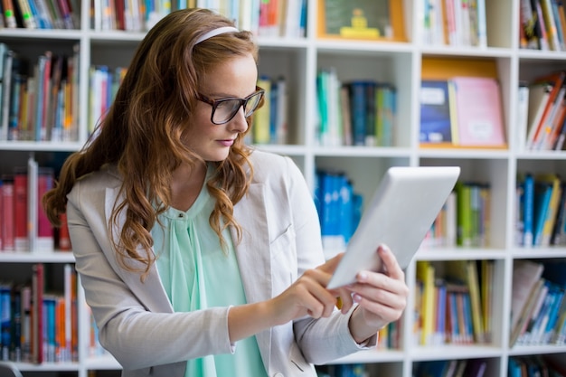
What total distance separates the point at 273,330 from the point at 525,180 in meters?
1.76

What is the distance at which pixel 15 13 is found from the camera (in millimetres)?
2363

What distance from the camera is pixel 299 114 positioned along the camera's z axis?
257 cm

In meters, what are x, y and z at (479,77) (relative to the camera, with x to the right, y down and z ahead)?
(0.86, -0.49, 2.76)

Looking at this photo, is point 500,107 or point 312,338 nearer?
point 312,338

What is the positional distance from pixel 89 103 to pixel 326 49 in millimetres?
956

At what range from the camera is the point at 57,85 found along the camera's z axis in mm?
2379

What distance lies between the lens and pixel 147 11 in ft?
7.89

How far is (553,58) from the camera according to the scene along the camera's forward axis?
8.70 feet

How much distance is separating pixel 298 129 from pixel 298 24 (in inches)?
16.4

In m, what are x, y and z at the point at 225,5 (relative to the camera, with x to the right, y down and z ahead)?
(-0.22, -0.71, 2.44)

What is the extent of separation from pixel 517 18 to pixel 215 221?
1.82m

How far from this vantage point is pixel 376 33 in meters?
2.65

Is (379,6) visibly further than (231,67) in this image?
Yes

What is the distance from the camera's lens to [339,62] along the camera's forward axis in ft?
9.29

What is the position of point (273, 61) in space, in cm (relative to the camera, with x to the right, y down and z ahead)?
(-4, -56, 277)

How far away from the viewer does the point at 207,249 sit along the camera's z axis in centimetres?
144

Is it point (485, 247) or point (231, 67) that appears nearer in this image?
point (231, 67)

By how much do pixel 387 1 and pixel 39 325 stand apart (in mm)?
1926

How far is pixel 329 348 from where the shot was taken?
54.9 inches

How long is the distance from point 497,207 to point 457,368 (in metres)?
0.74
